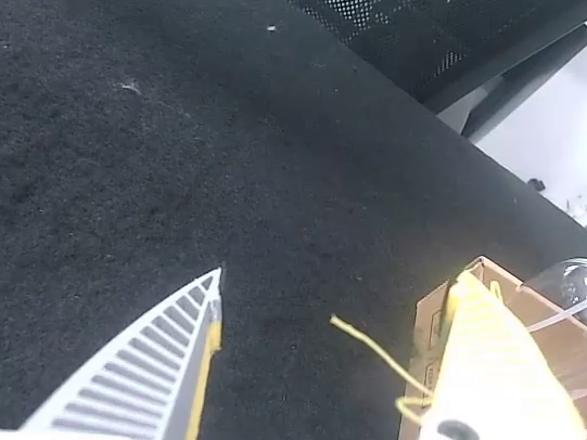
> Check which of the spot at pixel (217, 149) and the spot at pixel (2, 140) is farther from the camera.
the spot at pixel (217, 149)
> Check which of the spot at pixel (372, 115) and the spot at pixel (244, 186) is farther from the camera.
the spot at pixel (372, 115)
> Check which of the spot at pixel (386, 302) and the spot at pixel (229, 271) is farther from the camera.
the spot at pixel (386, 302)
> Camera distance of the spot at pixel (192, 59)? Use metres. Roughly is fine.
0.31 metres
> What distance is there between the spot at pixel (386, 302) and the spot at pixel (244, 186)? Use metres. Roughly is fine.
0.10 metres
